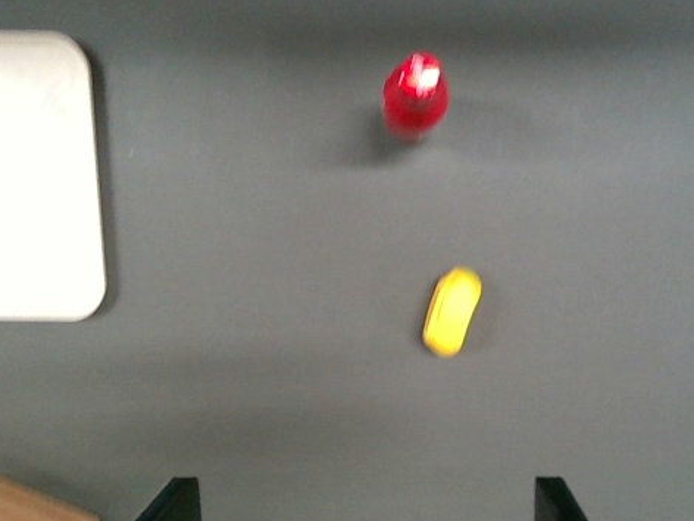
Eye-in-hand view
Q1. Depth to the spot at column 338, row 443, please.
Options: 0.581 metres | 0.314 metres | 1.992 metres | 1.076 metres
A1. 0.581 metres

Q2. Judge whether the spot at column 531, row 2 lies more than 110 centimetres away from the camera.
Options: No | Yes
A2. No

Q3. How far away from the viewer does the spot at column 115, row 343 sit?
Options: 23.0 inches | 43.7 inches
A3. 23.0 inches

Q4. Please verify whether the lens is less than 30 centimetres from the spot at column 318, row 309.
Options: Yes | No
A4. No

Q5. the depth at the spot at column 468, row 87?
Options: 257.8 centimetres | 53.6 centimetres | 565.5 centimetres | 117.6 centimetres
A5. 53.6 centimetres

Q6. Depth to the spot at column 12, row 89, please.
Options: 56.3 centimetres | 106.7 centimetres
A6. 56.3 centimetres

